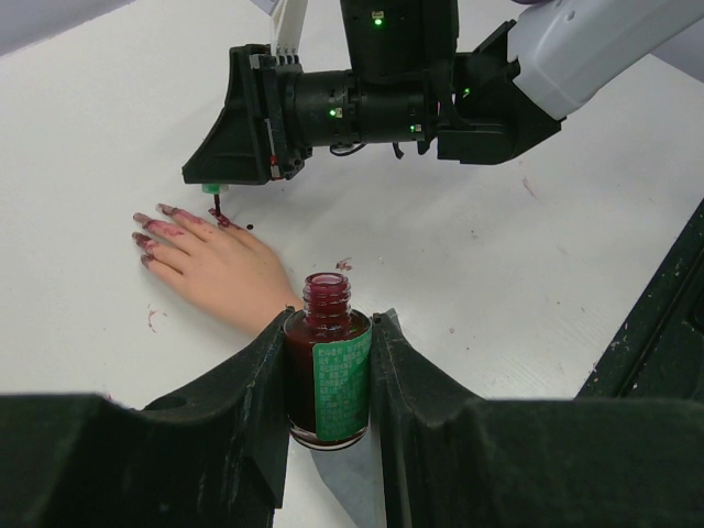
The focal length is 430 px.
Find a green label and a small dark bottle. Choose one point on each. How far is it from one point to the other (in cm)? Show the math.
Green label: at (341, 363), depth ≈ 11.1 cm
Small dark bottle: at (328, 336), depth ≈ 11.3 cm
Offset across the image ≈ 0.8 cm
Depth offset = 11.3 - 11.1 = 0.2 cm
Distance = sqrt(offset across the image^2 + depth offset^2) = sqrt(0.8^2 + 0.2^2) = 0.8 cm
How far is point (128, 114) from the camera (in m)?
0.477
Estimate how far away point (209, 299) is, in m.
0.346
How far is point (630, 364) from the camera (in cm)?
39.4
